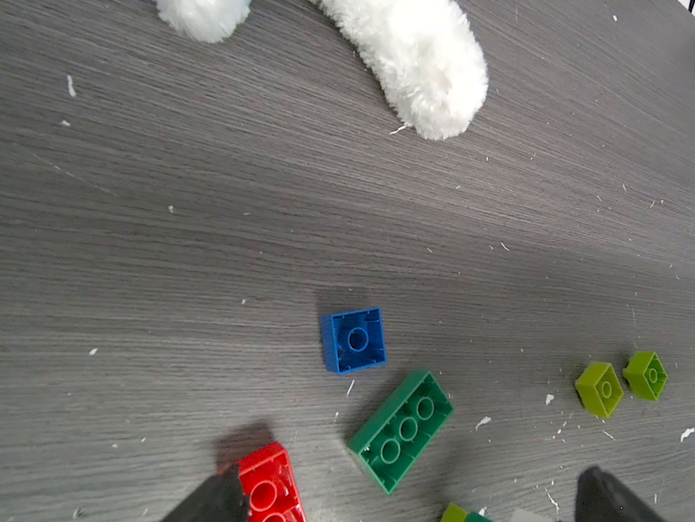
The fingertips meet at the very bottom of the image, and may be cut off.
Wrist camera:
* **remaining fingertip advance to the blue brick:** 12.6 cm
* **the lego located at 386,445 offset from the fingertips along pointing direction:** 10.6 cm
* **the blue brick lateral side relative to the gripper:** left
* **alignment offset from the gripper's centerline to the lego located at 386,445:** left 0.9 cm; down 10.4 cm
